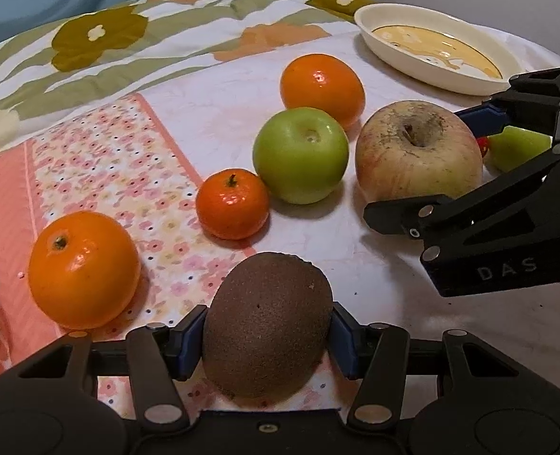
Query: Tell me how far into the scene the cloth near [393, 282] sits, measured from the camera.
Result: 0.182m
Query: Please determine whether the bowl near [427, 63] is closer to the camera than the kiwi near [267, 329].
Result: No
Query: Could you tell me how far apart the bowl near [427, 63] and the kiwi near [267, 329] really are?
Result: 0.270m
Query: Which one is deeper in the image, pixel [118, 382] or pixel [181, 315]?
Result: Pixel [181, 315]
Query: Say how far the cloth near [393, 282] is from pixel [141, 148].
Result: 0.193m
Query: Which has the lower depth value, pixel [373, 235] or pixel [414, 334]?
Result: Pixel [414, 334]
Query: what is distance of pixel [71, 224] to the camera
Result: 0.146m
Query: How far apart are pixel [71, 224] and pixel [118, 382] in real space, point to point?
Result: 0.078m
